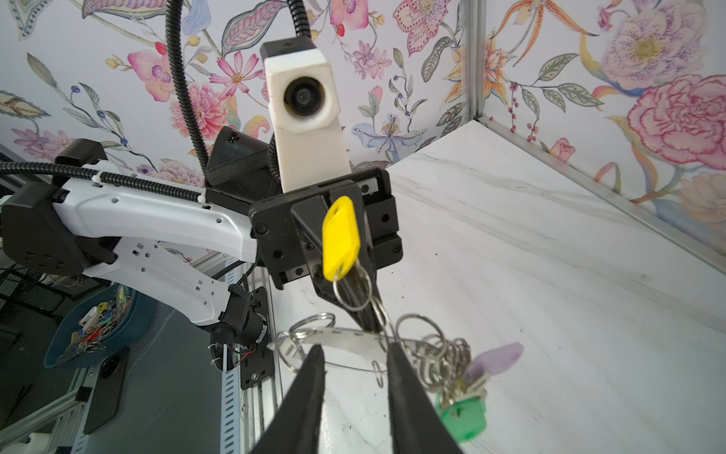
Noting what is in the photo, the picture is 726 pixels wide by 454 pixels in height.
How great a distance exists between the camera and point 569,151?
1.848ft

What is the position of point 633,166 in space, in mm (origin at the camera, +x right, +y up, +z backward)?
(507, 82, -459)

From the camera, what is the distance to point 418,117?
29.70 inches

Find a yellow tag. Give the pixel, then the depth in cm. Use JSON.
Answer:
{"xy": [340, 237], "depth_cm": 11.2}

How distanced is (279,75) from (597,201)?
62.8 cm

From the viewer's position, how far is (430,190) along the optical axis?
647mm

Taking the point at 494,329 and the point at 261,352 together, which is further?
the point at 261,352

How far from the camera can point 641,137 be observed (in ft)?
1.40

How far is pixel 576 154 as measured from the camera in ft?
1.80

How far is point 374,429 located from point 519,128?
0.72 m

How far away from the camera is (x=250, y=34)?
508 millimetres

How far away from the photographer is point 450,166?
2.205ft

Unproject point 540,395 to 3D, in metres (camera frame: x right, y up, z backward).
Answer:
(0.263, -0.238, -0.356)

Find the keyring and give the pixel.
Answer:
[345,341]

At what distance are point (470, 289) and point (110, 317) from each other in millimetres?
885

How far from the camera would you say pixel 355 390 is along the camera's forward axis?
43.5 centimetres

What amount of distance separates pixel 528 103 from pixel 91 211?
31.52 inches

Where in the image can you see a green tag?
(463,418)

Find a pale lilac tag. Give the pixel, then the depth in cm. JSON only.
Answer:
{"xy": [496, 358], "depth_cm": 39.2}

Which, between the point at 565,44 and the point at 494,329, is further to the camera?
the point at 565,44

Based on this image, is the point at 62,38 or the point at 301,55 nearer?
the point at 301,55
